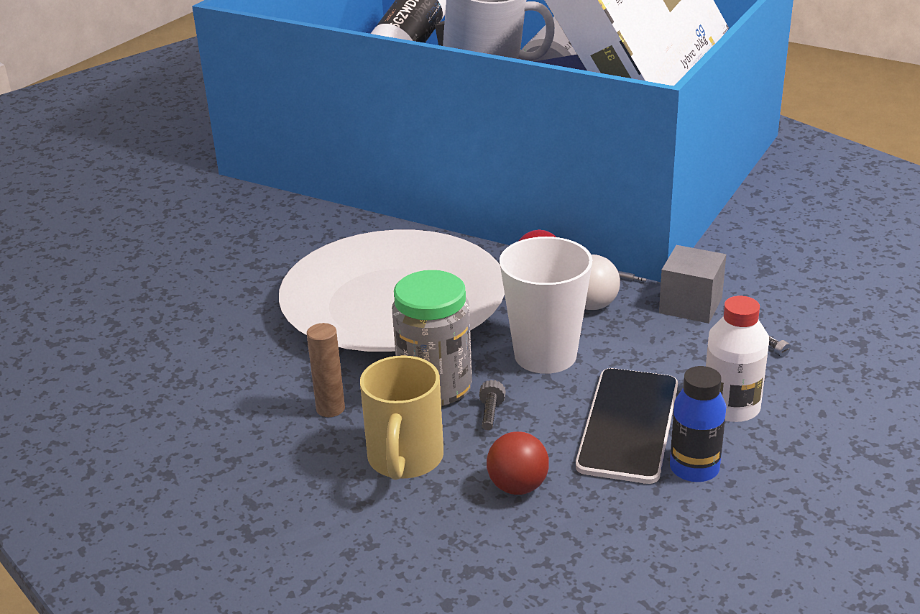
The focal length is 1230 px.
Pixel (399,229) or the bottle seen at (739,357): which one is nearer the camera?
bottle seen at (739,357)
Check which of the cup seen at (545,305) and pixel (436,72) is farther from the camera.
pixel (436,72)
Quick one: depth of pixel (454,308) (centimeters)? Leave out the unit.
109
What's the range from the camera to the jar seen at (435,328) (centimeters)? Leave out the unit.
109
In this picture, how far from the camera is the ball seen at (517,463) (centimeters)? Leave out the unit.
100
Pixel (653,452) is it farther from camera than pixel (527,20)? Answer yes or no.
No
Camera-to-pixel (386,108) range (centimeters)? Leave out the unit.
137
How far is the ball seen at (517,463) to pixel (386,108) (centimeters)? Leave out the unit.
52
